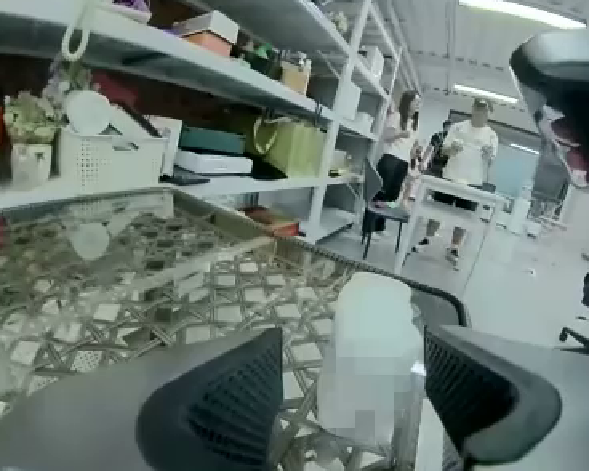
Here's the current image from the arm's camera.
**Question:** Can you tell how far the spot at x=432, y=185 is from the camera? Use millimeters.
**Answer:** 1249

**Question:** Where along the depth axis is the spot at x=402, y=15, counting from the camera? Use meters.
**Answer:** 2.168

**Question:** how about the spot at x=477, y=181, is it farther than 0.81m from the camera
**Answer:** Yes.

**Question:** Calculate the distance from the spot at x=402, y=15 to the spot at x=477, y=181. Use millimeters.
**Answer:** 2494

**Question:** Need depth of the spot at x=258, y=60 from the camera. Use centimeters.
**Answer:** 83.6

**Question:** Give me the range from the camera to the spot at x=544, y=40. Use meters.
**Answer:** 0.052

